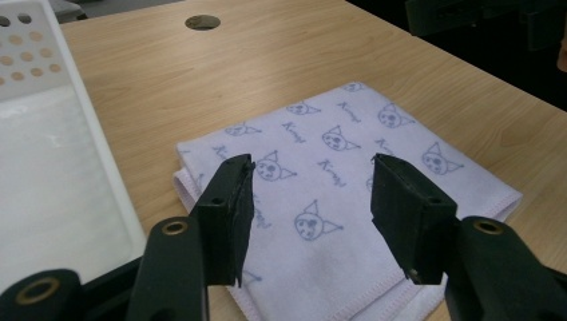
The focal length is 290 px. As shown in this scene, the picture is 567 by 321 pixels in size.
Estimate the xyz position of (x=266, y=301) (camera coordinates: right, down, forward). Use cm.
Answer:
(-0.9, 7.5, 15.4)

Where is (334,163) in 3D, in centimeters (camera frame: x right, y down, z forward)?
(3.8, 0.2, 21.7)

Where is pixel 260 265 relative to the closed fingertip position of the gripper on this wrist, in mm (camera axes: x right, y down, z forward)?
(-23, 53, 53)

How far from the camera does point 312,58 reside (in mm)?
365

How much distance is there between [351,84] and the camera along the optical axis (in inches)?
11.04

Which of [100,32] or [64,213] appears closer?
[64,213]

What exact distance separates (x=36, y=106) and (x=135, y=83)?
0.294ft

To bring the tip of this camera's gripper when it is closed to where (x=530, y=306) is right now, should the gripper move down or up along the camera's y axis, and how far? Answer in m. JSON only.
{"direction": "down", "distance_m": 0.016}

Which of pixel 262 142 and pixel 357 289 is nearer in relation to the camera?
pixel 357 289

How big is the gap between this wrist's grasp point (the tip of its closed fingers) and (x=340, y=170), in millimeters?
104

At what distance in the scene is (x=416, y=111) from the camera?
0.308 metres

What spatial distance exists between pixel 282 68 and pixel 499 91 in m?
0.259

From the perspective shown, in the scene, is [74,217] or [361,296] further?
[74,217]

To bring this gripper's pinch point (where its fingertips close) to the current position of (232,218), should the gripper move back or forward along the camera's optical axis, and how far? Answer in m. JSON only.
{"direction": "back", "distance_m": 0.038}

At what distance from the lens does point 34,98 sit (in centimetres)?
27.9

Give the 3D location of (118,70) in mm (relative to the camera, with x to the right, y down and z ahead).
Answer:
(-186, -102, 325)

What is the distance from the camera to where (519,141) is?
286mm

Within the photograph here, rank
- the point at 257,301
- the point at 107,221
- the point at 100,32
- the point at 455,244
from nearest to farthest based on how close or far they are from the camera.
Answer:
the point at 455,244, the point at 257,301, the point at 107,221, the point at 100,32

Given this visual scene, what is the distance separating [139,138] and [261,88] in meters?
0.133

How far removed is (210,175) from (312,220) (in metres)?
0.075

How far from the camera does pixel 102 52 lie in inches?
13.66

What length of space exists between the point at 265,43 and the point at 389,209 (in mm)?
344

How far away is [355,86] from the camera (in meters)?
0.278

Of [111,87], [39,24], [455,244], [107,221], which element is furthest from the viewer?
[111,87]

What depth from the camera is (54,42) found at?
0.876 feet

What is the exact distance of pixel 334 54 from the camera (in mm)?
376

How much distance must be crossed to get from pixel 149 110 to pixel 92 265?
154 millimetres
